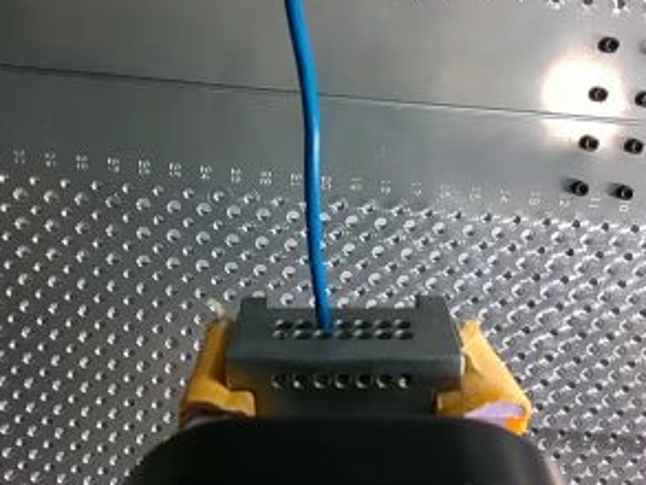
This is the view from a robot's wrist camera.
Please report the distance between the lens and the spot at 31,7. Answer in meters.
0.410 m.
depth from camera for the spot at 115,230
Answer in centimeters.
45.4 cm.
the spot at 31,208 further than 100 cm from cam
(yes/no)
No.
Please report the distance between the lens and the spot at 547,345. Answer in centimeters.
47.4 cm.
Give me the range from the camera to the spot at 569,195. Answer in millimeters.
441 mm.
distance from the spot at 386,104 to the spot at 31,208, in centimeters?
24.5 cm.
